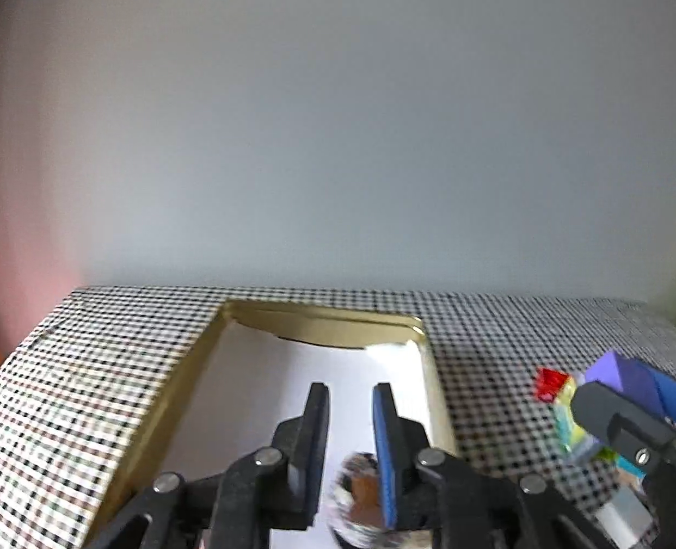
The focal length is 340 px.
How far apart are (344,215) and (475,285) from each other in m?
0.237

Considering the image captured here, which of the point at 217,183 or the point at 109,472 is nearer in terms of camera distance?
the point at 109,472

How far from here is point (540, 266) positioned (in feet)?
1.597

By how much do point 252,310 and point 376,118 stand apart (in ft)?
0.938

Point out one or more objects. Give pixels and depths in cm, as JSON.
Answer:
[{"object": "gold-rimmed tray", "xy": [322, 319], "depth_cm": 32.4}]

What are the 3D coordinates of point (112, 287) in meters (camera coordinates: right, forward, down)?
(-0.382, 0.474, 0.011)

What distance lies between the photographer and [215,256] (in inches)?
18.58

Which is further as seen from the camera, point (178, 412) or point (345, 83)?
point (345, 83)

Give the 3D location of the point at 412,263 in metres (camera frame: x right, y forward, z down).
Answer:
(0.109, 0.485, -0.018)

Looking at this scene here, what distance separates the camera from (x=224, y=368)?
282mm

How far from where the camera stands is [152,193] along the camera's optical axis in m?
0.425

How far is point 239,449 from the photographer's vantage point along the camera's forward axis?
21.2 centimetres

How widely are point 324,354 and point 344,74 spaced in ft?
1.131

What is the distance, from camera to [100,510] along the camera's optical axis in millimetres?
114

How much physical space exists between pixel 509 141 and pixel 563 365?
0.316 meters

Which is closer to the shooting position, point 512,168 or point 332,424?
point 332,424

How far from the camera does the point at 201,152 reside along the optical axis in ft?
1.341

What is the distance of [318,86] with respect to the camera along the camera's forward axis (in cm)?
38.3
